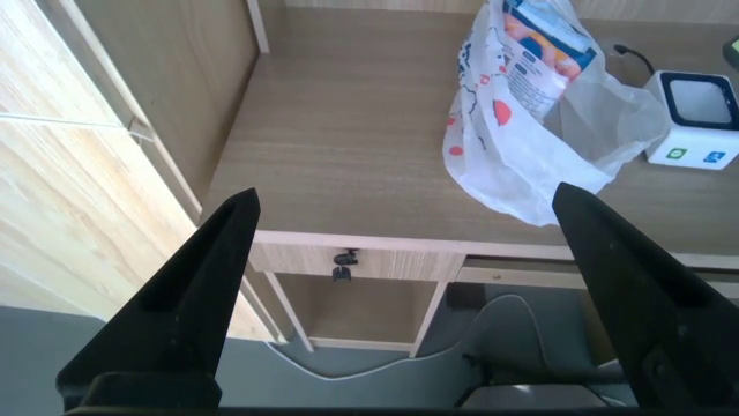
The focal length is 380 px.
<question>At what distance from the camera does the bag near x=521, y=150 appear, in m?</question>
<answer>0.376 metres.</answer>
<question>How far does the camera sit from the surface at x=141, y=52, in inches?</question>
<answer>13.4 inches.</answer>
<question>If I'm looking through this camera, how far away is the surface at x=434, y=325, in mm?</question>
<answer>1028 millimetres.</answer>
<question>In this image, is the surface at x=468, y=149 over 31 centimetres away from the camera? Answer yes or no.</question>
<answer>Yes.</answer>
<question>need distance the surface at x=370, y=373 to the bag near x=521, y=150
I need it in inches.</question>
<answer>29.9 inches.</answer>
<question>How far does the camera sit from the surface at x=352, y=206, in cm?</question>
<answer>42.4 centimetres.</answer>
